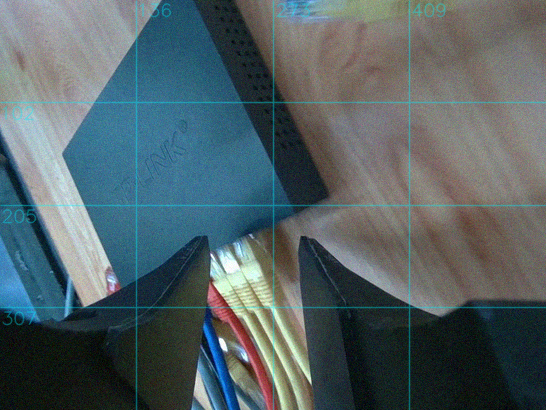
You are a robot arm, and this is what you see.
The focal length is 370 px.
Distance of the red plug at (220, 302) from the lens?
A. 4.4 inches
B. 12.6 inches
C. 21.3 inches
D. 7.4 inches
D
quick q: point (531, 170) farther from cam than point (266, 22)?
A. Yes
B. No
B
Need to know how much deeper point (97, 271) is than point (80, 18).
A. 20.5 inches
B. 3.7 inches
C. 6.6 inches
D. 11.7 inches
B
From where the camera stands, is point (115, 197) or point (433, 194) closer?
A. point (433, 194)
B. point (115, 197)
A
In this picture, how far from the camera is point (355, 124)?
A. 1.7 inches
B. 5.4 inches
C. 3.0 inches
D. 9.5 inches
B
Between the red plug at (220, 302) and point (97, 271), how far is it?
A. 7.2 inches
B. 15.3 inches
A
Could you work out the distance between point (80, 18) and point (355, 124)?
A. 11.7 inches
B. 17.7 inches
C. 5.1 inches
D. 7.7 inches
D
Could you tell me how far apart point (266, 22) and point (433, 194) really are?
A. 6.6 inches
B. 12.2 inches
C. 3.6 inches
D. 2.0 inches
C
